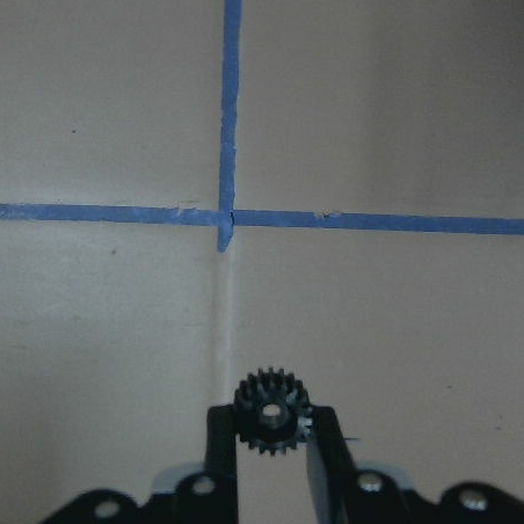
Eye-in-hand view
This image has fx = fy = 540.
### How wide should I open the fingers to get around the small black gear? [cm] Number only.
2.0

